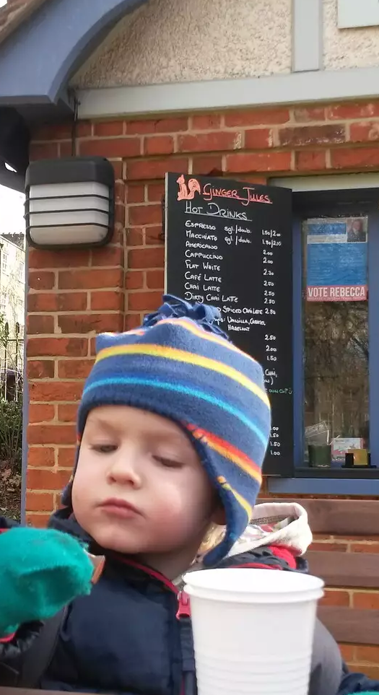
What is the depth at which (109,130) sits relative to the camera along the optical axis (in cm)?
380

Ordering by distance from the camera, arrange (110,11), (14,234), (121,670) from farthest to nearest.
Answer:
(14,234)
(110,11)
(121,670)

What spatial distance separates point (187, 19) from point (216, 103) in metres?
0.43

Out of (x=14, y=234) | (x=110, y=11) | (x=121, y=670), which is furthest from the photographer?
(x=14, y=234)

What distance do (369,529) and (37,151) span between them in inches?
92.7

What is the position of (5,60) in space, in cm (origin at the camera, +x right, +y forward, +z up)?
(-77, 346, 121)

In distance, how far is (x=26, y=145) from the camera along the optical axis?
4.03 m

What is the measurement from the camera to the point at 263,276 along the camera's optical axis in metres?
3.65

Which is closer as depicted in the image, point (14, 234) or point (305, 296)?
point (305, 296)

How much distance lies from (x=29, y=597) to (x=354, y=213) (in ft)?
10.3

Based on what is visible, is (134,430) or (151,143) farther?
(151,143)

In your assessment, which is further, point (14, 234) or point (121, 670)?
point (14, 234)

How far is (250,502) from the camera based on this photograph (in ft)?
4.86

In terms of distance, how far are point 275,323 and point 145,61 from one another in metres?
1.34

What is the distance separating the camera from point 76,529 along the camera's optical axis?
4.69ft

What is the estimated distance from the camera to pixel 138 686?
51.8 inches

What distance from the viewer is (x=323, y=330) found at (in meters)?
3.91

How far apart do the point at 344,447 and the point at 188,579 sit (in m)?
3.06

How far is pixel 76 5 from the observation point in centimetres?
343

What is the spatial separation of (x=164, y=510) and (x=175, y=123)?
274 cm

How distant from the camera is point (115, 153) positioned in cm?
378

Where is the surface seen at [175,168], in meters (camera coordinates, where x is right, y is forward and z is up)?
(-0.07, 3.75, 0.81)

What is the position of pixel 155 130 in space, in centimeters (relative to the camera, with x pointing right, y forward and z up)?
(-16, 377, 99)
